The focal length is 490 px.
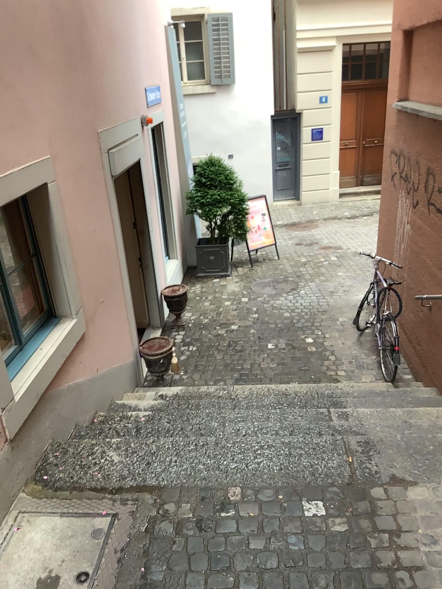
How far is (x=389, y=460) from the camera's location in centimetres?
264

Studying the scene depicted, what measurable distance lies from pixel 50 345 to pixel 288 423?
5.22ft

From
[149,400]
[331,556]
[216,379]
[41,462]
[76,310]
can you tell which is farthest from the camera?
[216,379]

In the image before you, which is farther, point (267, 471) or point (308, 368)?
point (308, 368)

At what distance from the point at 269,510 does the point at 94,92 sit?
11.2ft

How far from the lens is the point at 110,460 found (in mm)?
2760

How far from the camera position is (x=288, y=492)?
8.00ft

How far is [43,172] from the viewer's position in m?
2.83

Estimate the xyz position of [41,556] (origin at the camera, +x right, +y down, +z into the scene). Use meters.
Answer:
(-0.79, 1.19, 2.19)

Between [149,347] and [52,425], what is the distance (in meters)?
1.99

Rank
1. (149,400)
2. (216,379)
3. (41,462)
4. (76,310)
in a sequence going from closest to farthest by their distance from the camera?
(41,462) → (76,310) → (149,400) → (216,379)

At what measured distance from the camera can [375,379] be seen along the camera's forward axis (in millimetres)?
4535

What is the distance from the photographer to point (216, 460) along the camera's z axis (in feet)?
8.91

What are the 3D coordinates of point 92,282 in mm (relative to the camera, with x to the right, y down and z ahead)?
(-981, -39, 3775)

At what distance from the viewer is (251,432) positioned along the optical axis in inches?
123

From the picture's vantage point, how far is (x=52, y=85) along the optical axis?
10.3 feet

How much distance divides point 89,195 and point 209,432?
1978mm

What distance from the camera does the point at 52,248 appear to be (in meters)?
3.20

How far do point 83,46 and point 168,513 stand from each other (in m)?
3.34

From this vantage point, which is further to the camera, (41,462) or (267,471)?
(41,462)

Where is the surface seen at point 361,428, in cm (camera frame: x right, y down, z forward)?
(87, 86, 301)

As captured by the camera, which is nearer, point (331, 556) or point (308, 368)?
point (331, 556)

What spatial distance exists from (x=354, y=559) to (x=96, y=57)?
4047 mm
